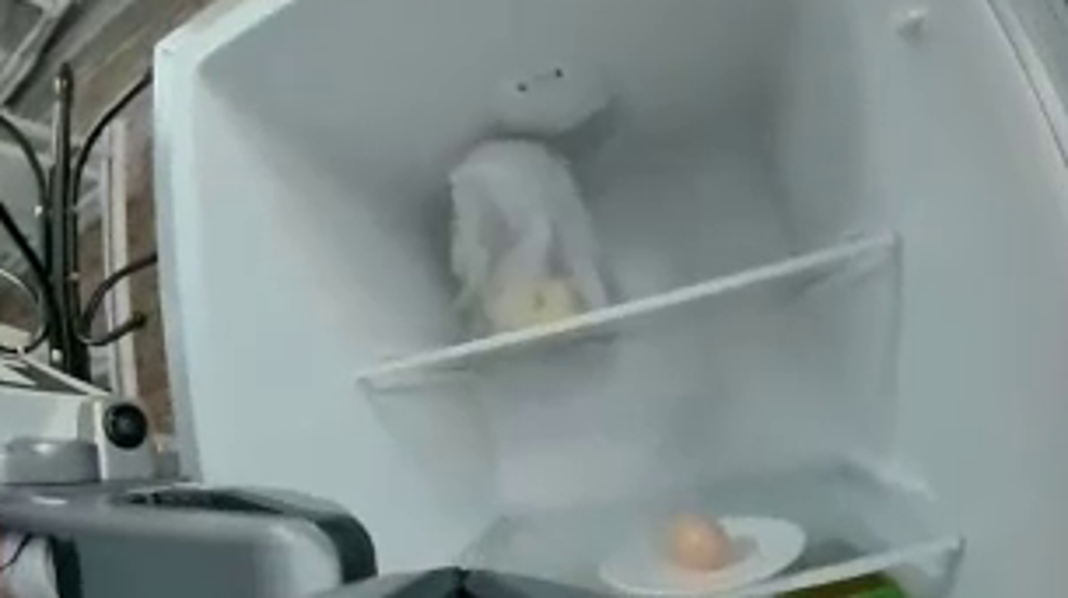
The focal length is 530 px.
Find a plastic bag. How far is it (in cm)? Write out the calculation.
Location: (523, 243)
Endpoints: (504, 142), (537, 324)
Apparent size = sqrt((537 - 504)^2 + (324 - 142)^2) = 185 px
Physical size ≈ 17.0 cm
Distance = focal length * physical size / apparent size = 530 * 17.0 / 185 = 48.7 cm
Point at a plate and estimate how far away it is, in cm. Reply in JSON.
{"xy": [639, 571], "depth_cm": 36.0}
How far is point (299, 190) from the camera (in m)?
0.41
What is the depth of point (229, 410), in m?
0.30
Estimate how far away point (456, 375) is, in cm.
61.4
